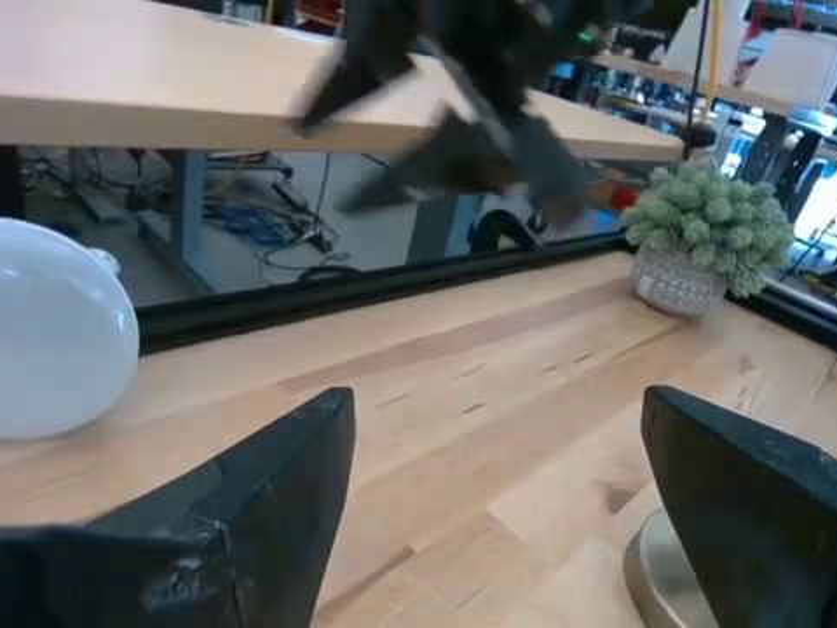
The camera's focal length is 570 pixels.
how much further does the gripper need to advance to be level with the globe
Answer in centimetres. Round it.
12
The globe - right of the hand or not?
no
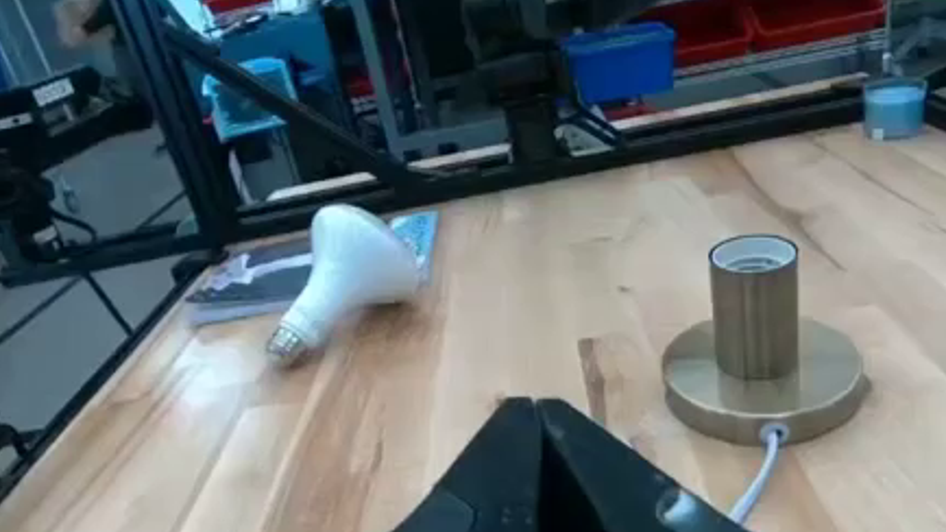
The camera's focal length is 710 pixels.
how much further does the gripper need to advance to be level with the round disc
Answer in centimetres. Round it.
19
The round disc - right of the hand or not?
yes
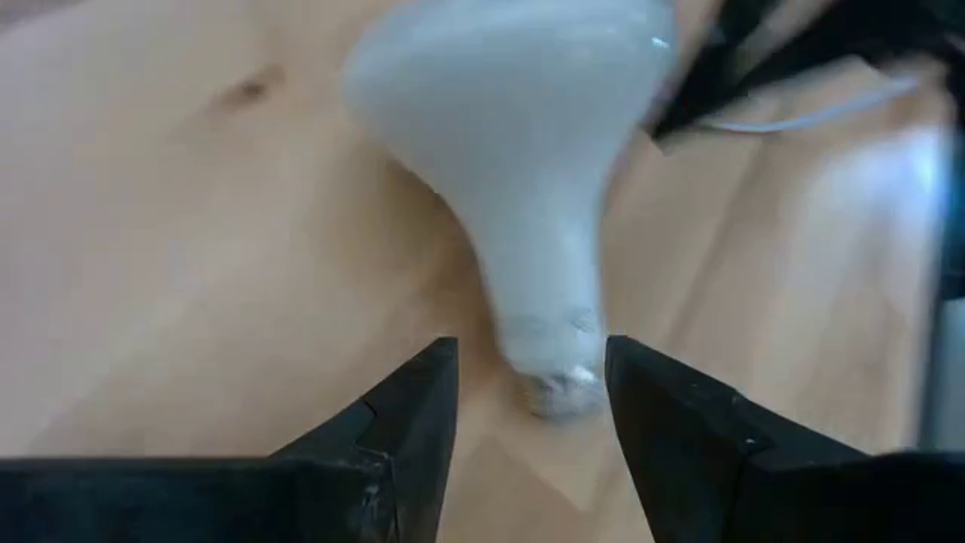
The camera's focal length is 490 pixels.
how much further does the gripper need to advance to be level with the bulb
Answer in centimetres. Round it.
3
